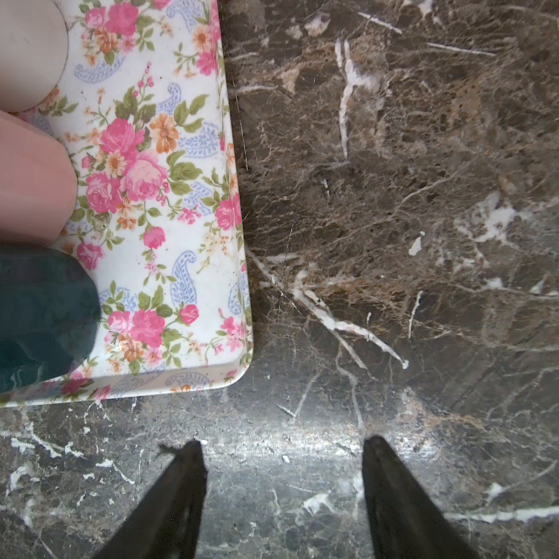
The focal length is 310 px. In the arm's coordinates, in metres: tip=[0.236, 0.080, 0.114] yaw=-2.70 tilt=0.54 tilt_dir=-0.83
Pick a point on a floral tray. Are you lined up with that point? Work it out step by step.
Floral tray: at (135, 111)
Spot straight below the gripper: (311, 368)
Offset right in the image ~ -0.120 m
Offset up in the image ~ 0.162 m
Image right, in the arm's axes = (cos(yaw), sin(yaw)) = (cos(-2.70), sin(-2.70)) = (-0.904, -0.427)
Image up, in the arm's axes = (-sin(yaw), cos(yaw)) = (0.427, -0.904)
Move = offset right * image right + offset up * image up = -0.120 * (-0.904, -0.427) + 0.162 * (0.427, -0.904) = (0.178, -0.095) m
Goal = tip + move = (0.236, 0.080) + (0.178, -0.095) = (0.414, -0.015) m
Length of the move = sqrt(0.178**2 + (-0.095)**2) = 0.202 m
Lined up (within 0.02 m)? 0.202 >= 0.02, so no
